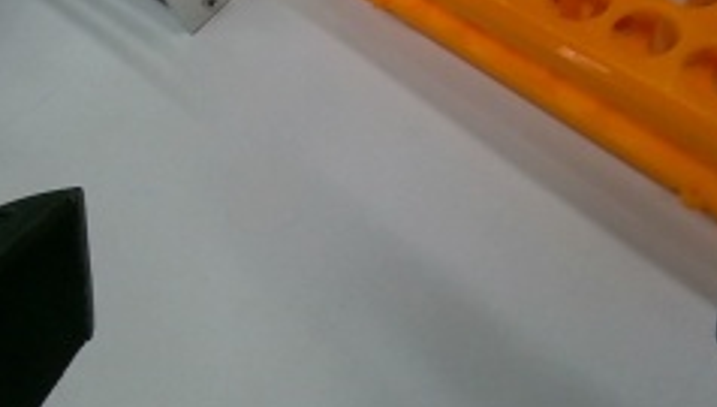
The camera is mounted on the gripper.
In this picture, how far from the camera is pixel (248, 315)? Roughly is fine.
About 23cm from the camera.
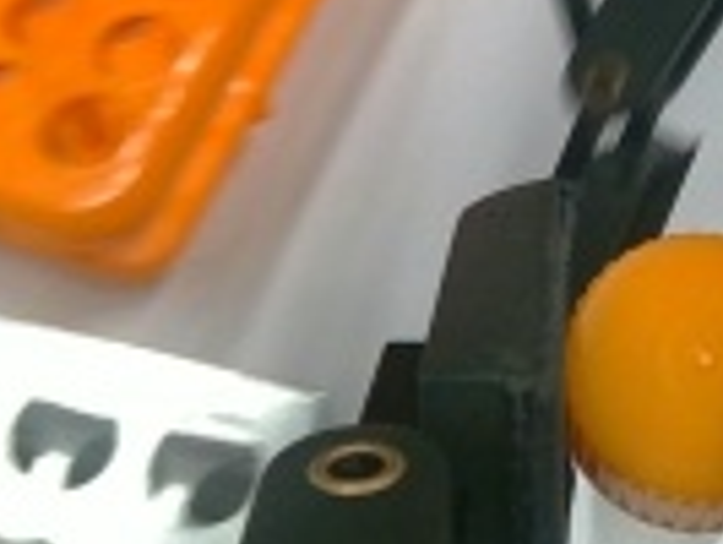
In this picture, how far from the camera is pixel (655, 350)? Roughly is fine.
About 9cm from the camera.
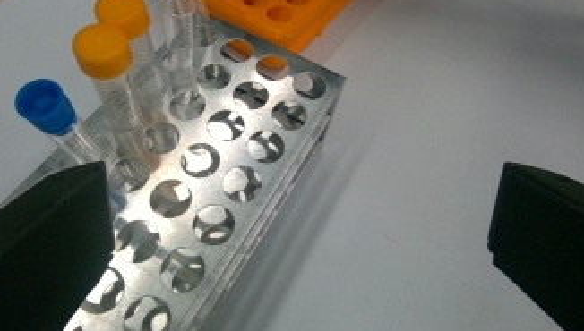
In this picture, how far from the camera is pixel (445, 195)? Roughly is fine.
About 28cm from the camera.
